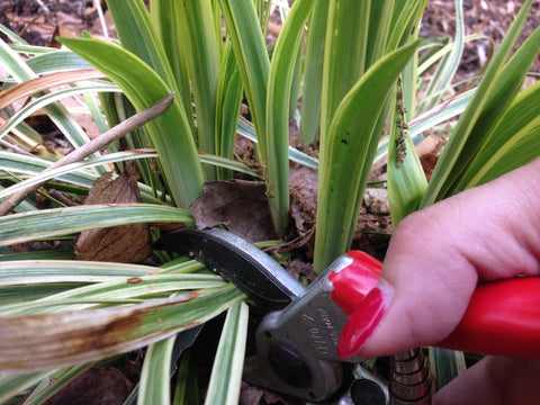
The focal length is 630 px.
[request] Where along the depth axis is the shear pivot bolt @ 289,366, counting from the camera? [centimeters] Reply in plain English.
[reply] The shear pivot bolt @ 289,366 sits about 20.5 centimetres away.
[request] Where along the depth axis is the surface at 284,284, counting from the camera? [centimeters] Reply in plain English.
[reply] The surface at 284,284 sits about 20.2 centimetres away.
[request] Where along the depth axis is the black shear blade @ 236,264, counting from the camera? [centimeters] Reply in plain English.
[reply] The black shear blade @ 236,264 sits about 20.8 centimetres away.
